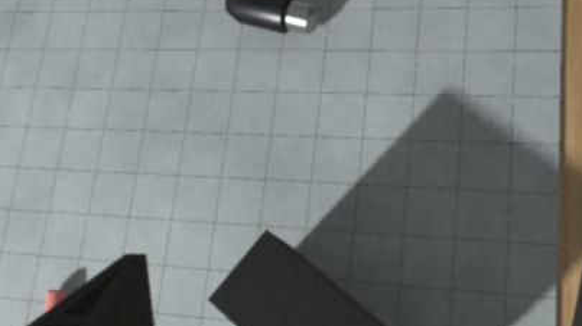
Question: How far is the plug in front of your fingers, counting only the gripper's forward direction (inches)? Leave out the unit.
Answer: 7.3

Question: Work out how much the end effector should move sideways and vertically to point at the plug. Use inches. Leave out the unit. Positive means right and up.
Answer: (-1.3, +1.5)

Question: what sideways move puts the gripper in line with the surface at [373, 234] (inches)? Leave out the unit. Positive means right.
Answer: +0.6

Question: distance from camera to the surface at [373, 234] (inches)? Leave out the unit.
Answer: 10.6

